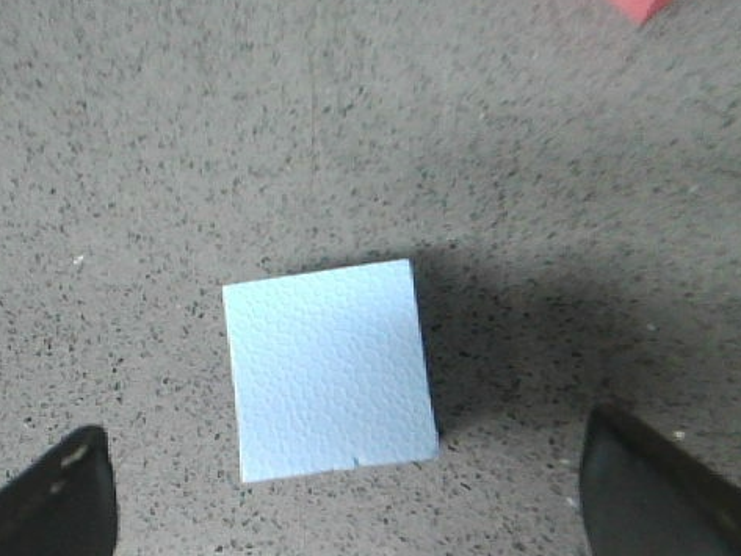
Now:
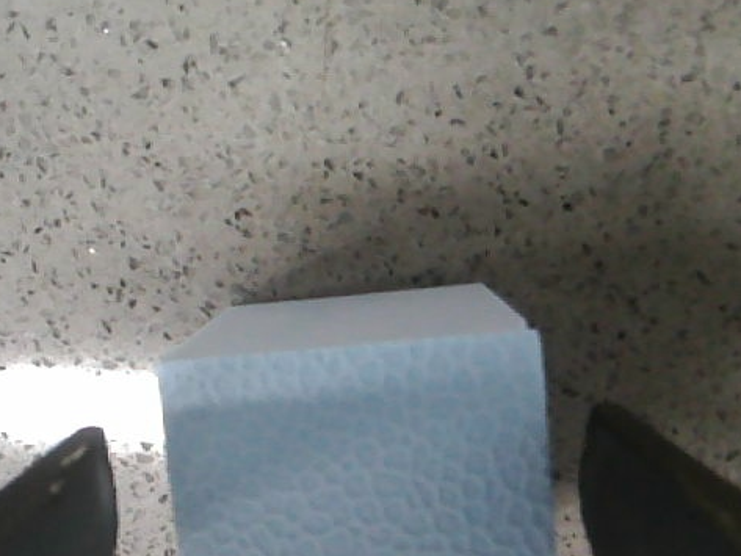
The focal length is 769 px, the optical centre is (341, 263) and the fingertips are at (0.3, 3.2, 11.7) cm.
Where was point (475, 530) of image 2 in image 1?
[383, 359]
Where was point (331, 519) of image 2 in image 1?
[310, 358]
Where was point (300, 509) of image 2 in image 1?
[294, 354]
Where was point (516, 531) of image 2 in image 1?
[403, 359]
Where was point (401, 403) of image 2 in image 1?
[344, 301]
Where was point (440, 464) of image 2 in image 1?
[364, 327]
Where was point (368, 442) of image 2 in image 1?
[328, 319]
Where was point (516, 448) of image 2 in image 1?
[401, 317]
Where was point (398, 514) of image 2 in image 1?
[344, 354]
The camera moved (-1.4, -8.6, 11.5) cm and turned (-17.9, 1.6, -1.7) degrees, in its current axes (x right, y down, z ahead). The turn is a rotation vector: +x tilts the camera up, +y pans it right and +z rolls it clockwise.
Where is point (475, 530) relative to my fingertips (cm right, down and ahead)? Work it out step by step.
Match in image 1: (383, 359)
Lens distortion: small
Without the rotation = (383, 359) rotated by (17.9, -1.6, 1.7) degrees = (362, 117)
Parallax in y = 117 − 530 = -413 px
Pixels from centre = 117 − 263 = -146 px
Depth = (focal length × move down − pixels from centre × move ahead) ÷ parallax = (769 × (-8.6) − (-146) × 11.5) ÷ (-413) = (-6613.4 − (-1679)) ÷ (-413) = -4934.4 ÷ (-413) = 11.9 cm
Right of the camera = (x − centre x) × depth ÷ focal length = (475 − 341) × 11.9 ÷ 769 = 2.1 cm
Down from the camera = (y − centre y) × depth ÷ focal length = (530 − 263) × 11.9 ÷ 769 = 4.1 cm
From the fingertips = (right, down, depth) − fingertips = (2.1, 4.1, 11.9) − (0.3, 3.2, 11.7) = (1.8, 0.9, 0.2) cm
If I closed now, would that point be between the fingertips? yes
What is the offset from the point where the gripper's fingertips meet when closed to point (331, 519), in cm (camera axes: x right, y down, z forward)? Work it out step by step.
Match in image 1: (310, 358)
Lens distortion: small
Without the rotation = (310, 358) rotated by (17.9, -1.6, 1.7) degrees = (289, 114)
Parallax in y = 114 − 519 = -405 px
Pixels from centre = 114 − 263 = -149 px
Depth = (focal length × move down − pixels from centre × move ahead) ÷ parallax = (769 × (-8.6) − (-149) × 11.5) ÷ (-405) = (-6613.4 − (-1713.5)) ÷ (-405) = -4899.9 ÷ (-405) = 12.1 cm
Right of the camera = (x − centre x) × depth ÷ focal length = (331 − 341) × 12.1 ÷ 769 = -0.2 cm
Down from the camera = (y − centre y) × depth ÷ focal length = (519 − 263) × 12.1 ÷ 769 = 4.0 cm
From the fingertips = (right, down, depth) − fingertips = (-0.2, 4.0, 12.1) − (0.3, 3.2, 11.7) = (-0.5, 0.8, 0.4) cm
If I closed now, would that point be between the fingertips? yes
